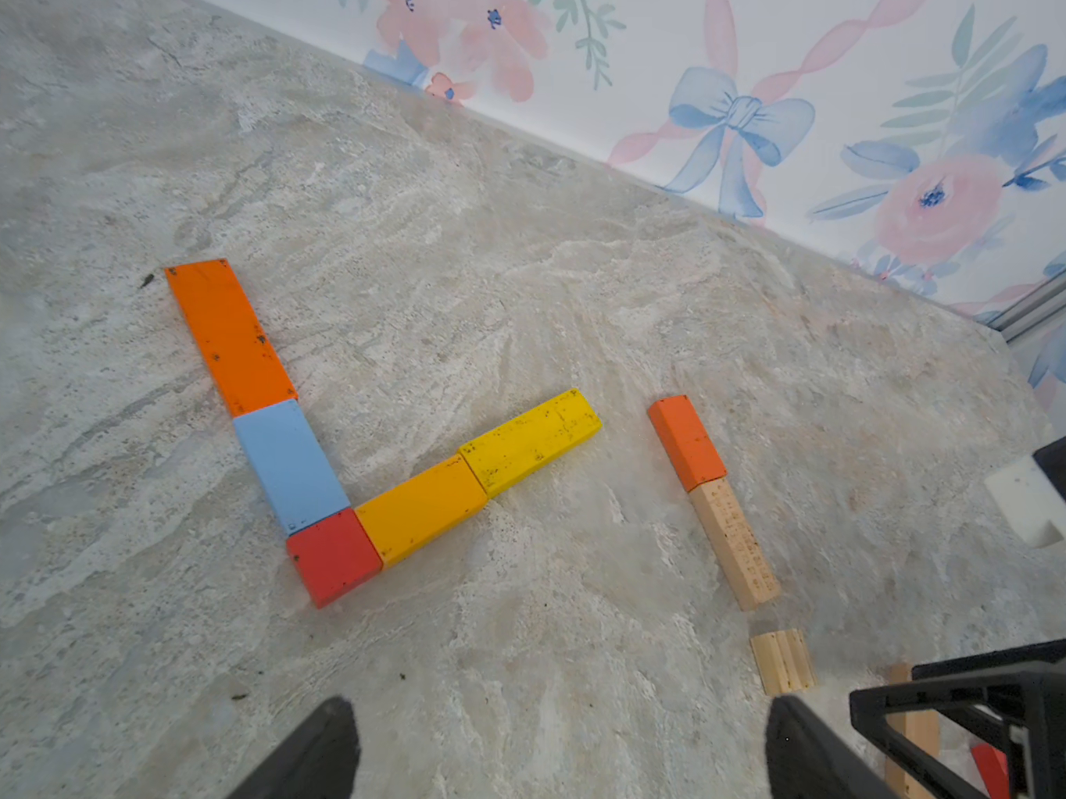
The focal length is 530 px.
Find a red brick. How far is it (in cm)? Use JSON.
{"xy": [334, 553], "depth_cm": 23.2}
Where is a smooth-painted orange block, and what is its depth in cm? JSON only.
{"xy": [234, 344], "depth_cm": 25.9}
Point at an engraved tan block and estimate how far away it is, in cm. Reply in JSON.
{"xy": [756, 585], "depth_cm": 31.6}
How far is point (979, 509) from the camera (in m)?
0.48
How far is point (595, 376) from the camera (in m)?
0.36
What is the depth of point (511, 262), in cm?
38.5
